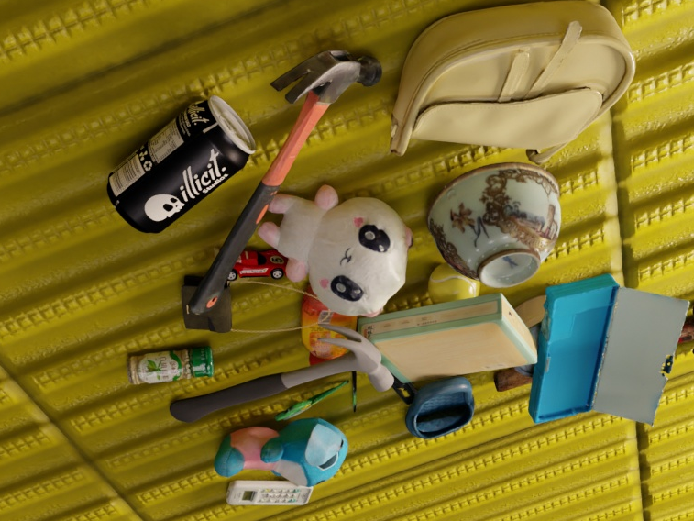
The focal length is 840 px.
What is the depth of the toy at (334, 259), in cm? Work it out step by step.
Edges: (257, 234), (412, 234)
True size across the view ≈ 17.9 cm
Size in pixels = 412 − 257 = 155 px
Distance from the camera = focal length × true size ÷ size in pixels = 840 × 17.9 ÷ 155 = 97.0 cm
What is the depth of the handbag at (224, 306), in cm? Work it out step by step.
Edges: (180, 295), (326, 310)
True size across the view ≈ 17.9 cm
Size in pixels = √((326 − 180)² + (310 − 295)²) = 147 px
Distance from the camera = focal length × true size ÷ size in pixels = 840 × 17.9 ÷ 147 = 102.3 cm
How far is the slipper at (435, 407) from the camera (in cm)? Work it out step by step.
Edges: (407, 410), (474, 410)
True size across the view ≈ 9.6 cm
Size in pixels = 474 − 407 = 67 px
Distance from the camera = focal length × true size ÷ size in pixels = 840 × 9.6 ÷ 67 = 120.4 cm
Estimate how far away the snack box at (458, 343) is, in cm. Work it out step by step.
Edges: (379, 351), (526, 325)
True size across the view ≈ 19.2 cm
Size in pixels = √((526 − 379)² + (351 − 325)²) = 149 px
Distance from the camera = focal length × true size ÷ size in pixels = 840 × 19.2 ÷ 149 = 108.2 cm
